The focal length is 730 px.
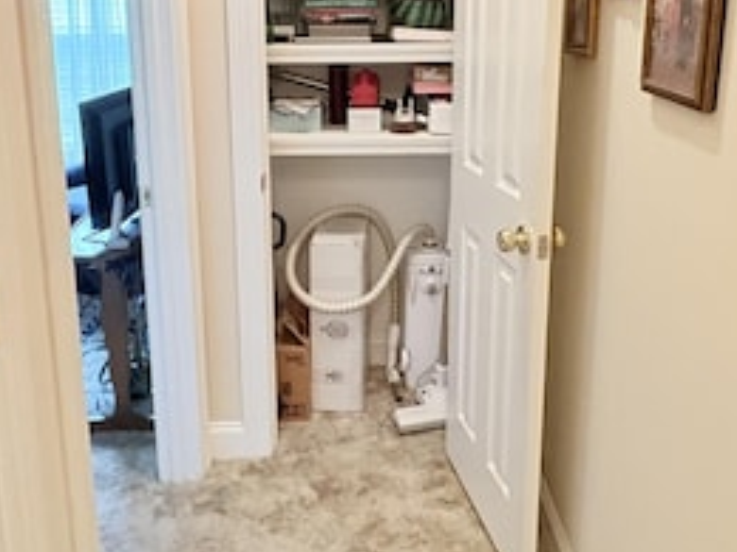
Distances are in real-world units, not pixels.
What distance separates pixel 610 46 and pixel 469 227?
723mm

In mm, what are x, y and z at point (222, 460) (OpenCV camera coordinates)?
(-481, 581, 2556)

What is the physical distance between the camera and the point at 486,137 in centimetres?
191

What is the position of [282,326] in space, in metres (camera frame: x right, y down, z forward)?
(-0.32, 0.16, 2.76)

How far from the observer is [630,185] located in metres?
1.48

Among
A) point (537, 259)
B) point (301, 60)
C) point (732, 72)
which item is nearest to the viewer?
point (732, 72)

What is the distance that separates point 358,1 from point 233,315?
3.77ft

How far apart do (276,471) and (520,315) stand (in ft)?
3.64

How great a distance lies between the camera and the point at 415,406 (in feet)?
9.17

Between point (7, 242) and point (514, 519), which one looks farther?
point (514, 519)

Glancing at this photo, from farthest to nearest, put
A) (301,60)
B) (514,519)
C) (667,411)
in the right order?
(301,60), (514,519), (667,411)

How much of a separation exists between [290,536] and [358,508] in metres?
0.22

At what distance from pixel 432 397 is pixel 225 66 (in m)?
1.40

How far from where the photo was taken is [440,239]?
2.87 meters

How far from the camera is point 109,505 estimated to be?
235 cm

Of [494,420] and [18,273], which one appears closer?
[18,273]

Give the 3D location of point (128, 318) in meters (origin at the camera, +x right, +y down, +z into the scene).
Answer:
(-0.82, 0.12, 2.56)

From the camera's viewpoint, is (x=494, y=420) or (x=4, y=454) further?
(x=494, y=420)

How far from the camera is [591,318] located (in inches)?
68.4

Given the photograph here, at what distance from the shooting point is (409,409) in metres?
2.76

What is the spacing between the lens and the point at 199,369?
2.40 metres

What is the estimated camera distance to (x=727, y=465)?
3.82 feet

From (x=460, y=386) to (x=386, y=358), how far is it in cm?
76
